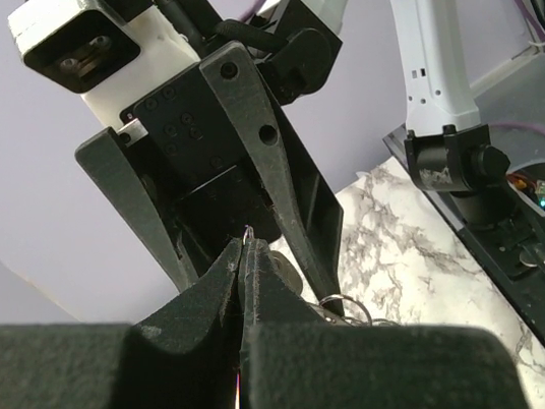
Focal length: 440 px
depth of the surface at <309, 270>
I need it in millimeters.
173 millimeters
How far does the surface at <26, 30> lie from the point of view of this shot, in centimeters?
17.7 centimeters
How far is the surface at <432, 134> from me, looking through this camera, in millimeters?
462 millimeters
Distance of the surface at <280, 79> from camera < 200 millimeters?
No
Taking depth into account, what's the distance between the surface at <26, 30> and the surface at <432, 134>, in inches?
15.4 inches
